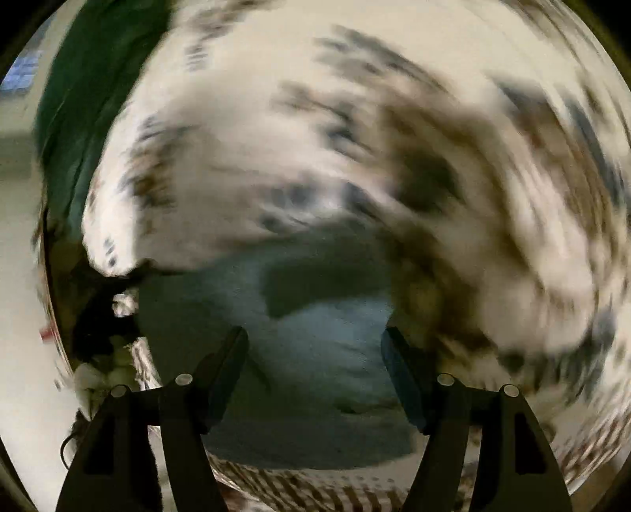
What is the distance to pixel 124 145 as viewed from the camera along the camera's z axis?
1.074 feet

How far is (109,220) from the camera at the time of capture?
0.38m

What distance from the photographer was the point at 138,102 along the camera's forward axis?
299 mm
